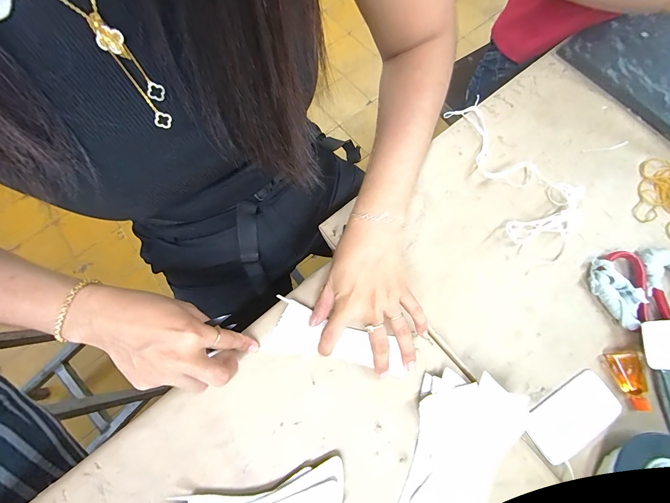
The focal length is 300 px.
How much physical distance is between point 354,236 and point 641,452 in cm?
37.8

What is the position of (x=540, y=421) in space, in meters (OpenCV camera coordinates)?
(0.231, 0.191, 0.332)

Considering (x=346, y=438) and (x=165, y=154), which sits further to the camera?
(x=346, y=438)

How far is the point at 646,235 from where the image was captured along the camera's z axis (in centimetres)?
39.2

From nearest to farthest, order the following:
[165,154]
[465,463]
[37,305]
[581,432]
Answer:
[165,154], [37,305], [465,463], [581,432]

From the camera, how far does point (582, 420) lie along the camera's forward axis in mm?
328

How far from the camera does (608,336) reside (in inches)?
14.05

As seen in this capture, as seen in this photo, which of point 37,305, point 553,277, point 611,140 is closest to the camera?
point 37,305

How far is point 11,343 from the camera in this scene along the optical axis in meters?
0.744

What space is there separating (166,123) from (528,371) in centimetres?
43.5

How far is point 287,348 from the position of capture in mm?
331

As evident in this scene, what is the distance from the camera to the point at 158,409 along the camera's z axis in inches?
12.47

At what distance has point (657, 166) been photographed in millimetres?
414

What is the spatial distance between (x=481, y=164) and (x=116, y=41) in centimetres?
41.8

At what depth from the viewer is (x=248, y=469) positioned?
0.975ft

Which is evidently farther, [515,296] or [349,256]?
[515,296]

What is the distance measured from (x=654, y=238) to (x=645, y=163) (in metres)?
0.112

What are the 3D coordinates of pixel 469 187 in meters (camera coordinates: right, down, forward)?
(0.190, -0.091, 0.416)

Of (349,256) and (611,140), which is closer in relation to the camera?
(349,256)

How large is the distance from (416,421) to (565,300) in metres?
0.244

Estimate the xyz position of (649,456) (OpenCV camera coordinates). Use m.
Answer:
(0.326, 0.212, 0.306)

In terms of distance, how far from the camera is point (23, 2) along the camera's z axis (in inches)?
5.07

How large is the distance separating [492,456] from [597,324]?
0.211m
